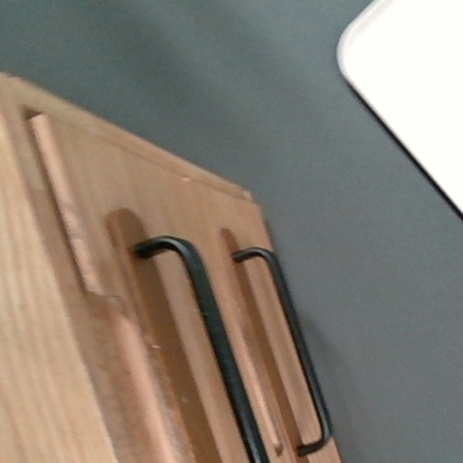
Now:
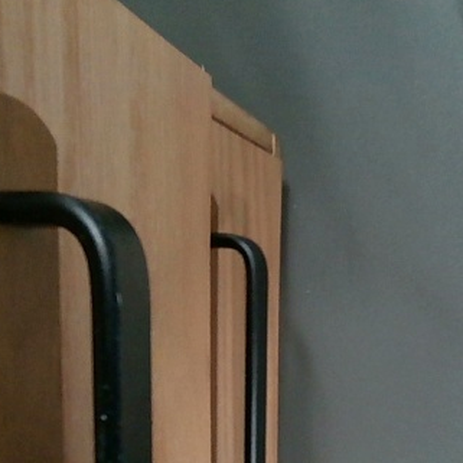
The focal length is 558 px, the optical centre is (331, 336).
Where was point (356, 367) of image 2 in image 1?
[352, 322]
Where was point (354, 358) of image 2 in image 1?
[348, 317]
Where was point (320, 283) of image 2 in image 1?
[309, 275]
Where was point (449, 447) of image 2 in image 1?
[432, 352]
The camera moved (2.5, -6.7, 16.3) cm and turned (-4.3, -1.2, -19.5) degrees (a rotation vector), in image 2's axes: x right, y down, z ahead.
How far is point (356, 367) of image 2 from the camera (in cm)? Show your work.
Same point in image 1: (352, 322)
Lens distortion: small
Corrected for the turn = (352, 322) rotated by (4.3, 1.2, 19.5) degrees = (374, 291)
Shift in y = 291 - 367 = -76 px
Pixels from centre = 291 - 336 = -45 px
Depth = (focal length * move down - pixels from centre * move ahead) / shift = (558 * (-6.7) - (-45) * 16.3) / (-76) = (-3738.6 - (-733.5)) / (-76) = -3005.1 / (-76) = 39.5 cm
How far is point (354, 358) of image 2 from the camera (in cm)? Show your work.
Same point in image 1: (348, 317)
Lens distortion: small
Corrected for the turn = (348, 317) rotated by (4.3, 1.2, 19.5) degrees = (372, 284)
Shift in y = 284 - 358 = -74 px
Pixels from centre = 284 - 336 = -52 px
Depth = (focal length * move down - pixels from centre * move ahead) / shift = (558 * (-6.7) - (-52) * 16.3) / (-74) = (-3738.6 - (-847.6)) / (-74) = -2891 / (-74) = 39.1 cm
